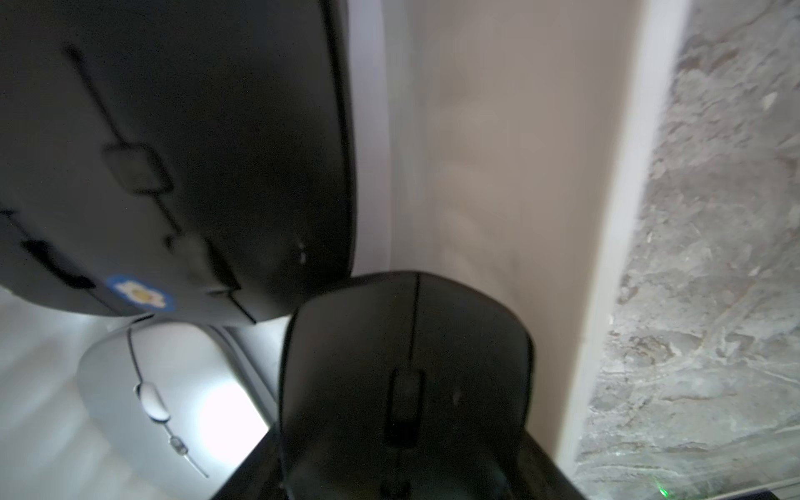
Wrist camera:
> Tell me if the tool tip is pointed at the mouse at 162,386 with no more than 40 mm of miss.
No.
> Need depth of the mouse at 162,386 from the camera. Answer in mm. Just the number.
96
